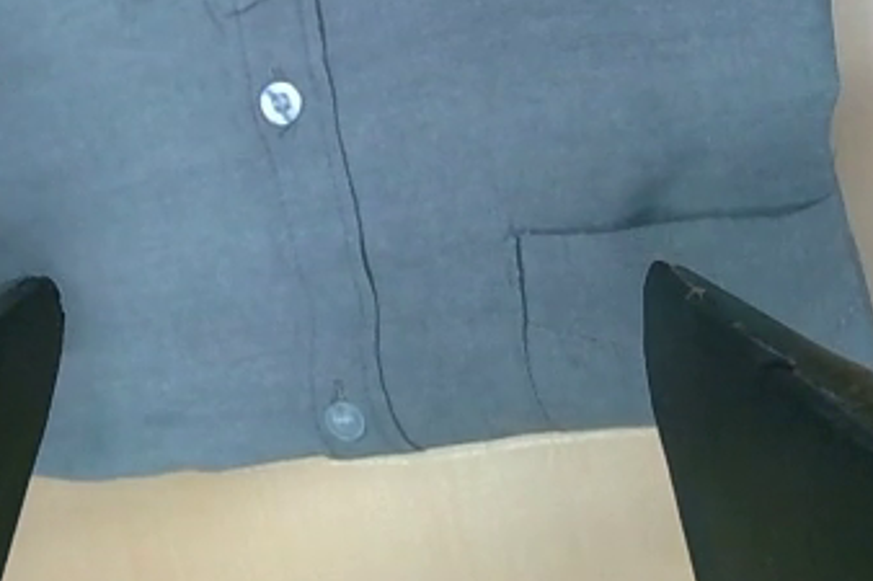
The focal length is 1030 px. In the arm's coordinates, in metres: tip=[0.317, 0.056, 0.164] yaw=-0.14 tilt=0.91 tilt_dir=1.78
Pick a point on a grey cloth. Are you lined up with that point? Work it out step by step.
Grey cloth: pixel (347, 174)
Spot straight below the gripper: (547, 222)
Error right in the picture ≈ -0.053 m
Error up in the picture ≈ 0.011 m
Picture right, in the arm's axes = (cos(yaw), sin(yaw)) = (cos(-0.14), sin(-0.14)) = (0.990, -0.140)
Picture up, in the arm's axes = (-sin(yaw), cos(yaw)) = (0.140, 0.990)
Move = error right * picture right + error up * picture up = -0.053 * (0.990, -0.140) + 0.011 * (0.140, 0.990) = (-0.051, 0.018) m
Goal = tip + move = (0.317, 0.056) + (-0.051, 0.018) = (0.266, 0.074) m
Distance to move = sqrt((-0.051)^2 + 0.018^2) = 0.054 m
Lined up (within 0.02 m)? 0.054 >= 0.02, so no
